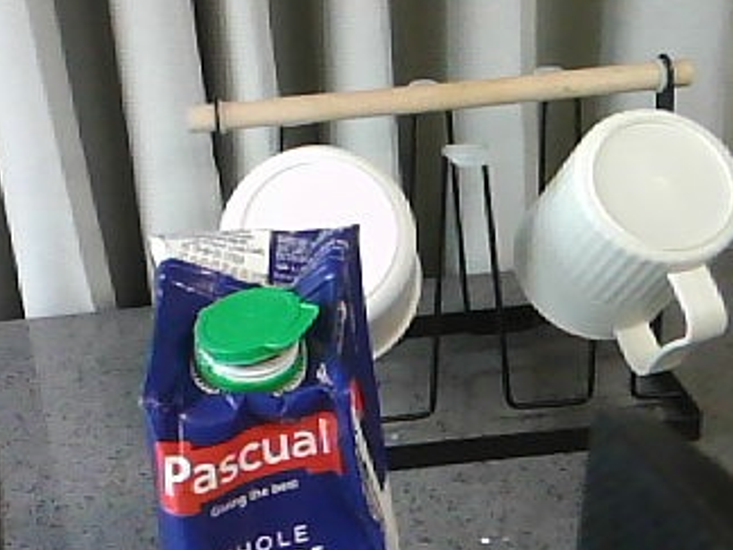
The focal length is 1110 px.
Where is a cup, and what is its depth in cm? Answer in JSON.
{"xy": [618, 241], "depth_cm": 46.2}
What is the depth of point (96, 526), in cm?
52.1
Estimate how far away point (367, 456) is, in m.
0.305
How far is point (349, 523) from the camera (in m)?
0.299
